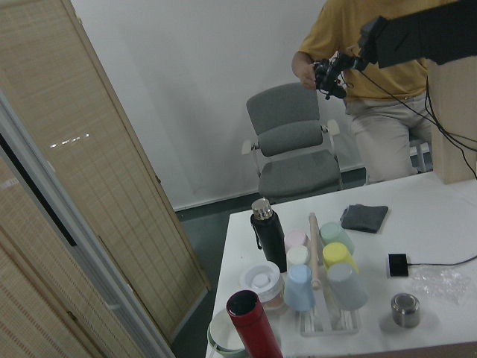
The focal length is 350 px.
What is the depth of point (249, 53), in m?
2.183
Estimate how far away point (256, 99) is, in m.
2.133
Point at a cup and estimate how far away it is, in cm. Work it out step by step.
Location: (348, 290)
Edges: (334, 264), (357, 308)
Apparent size = √((357 − 334)² + (308 − 264)²) = 50 px
True size ≈ 10.6 cm
Distance = focal length × true size ÷ apparent size = 350 × 10.6 ÷ 50 = 74.2 cm
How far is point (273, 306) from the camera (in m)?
0.856
